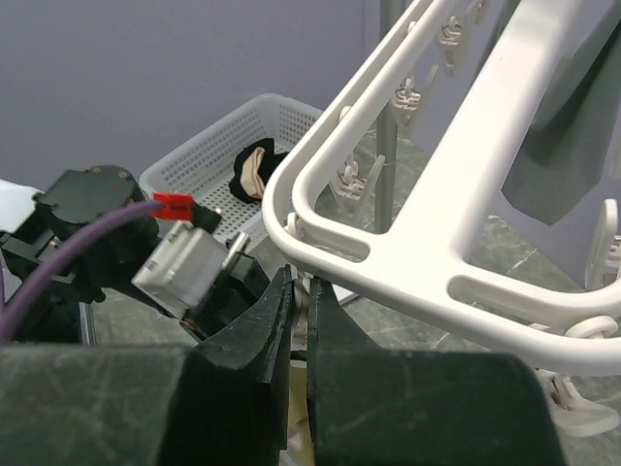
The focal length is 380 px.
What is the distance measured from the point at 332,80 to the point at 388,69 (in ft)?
2.51

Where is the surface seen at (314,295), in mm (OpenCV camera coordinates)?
(-1, 19, 114)

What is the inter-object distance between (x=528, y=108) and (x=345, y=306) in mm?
473

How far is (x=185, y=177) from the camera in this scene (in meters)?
0.76

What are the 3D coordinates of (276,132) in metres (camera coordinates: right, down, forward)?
(-0.094, -0.220, 0.855)

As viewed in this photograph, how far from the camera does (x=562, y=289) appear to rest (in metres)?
0.58

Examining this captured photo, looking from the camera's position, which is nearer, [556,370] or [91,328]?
[556,370]

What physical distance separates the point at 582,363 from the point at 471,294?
0.107 feet

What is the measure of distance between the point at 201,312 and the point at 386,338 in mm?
372

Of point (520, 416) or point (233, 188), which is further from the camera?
point (233, 188)

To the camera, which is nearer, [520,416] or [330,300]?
[520,416]

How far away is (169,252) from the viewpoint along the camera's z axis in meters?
0.21

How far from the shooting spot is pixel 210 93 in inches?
30.63

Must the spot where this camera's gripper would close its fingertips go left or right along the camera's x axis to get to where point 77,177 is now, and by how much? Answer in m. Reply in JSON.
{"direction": "left", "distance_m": 0.168}

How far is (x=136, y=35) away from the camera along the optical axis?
0.65 m

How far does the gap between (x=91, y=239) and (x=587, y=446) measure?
57.2 cm

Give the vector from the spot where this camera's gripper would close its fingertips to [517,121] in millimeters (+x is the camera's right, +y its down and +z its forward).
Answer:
(89, -64, 9)

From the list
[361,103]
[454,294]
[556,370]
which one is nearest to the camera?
[556,370]

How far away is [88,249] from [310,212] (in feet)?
0.66

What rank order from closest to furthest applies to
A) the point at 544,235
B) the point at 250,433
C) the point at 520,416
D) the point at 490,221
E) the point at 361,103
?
the point at 520,416 < the point at 250,433 < the point at 361,103 < the point at 544,235 < the point at 490,221

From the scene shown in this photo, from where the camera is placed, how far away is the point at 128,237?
0.27 meters

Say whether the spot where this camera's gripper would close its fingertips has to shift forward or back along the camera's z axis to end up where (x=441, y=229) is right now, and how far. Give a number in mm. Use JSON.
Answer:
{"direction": "back", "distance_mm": 20}

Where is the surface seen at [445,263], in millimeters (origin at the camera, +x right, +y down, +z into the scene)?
(40, 10, 120)

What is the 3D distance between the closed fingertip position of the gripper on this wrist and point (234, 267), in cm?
13.5

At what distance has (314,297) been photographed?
111mm

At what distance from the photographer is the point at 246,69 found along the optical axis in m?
0.78

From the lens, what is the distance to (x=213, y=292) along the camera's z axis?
10.23 inches
